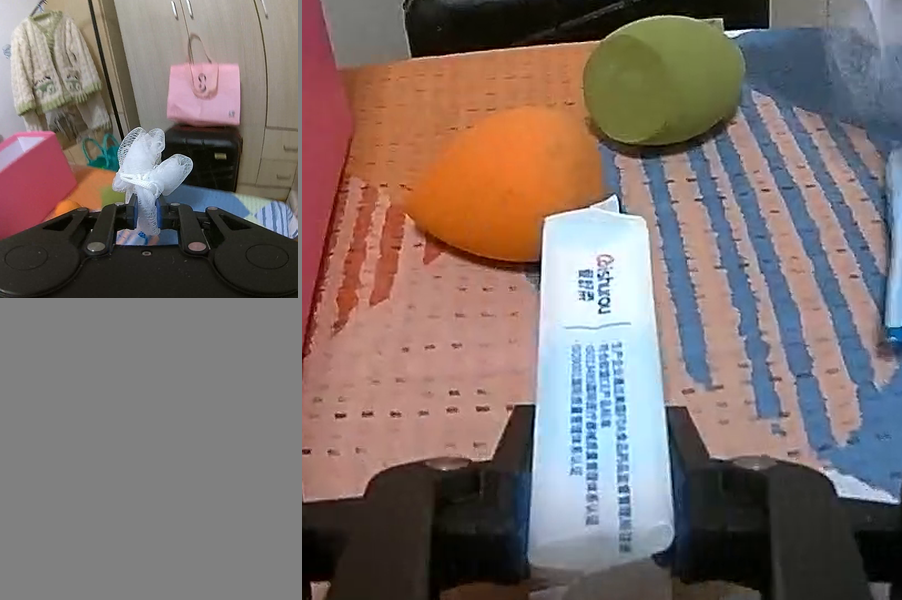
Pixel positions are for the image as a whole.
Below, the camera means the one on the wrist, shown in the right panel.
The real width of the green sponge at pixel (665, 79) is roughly 5.1 cm.
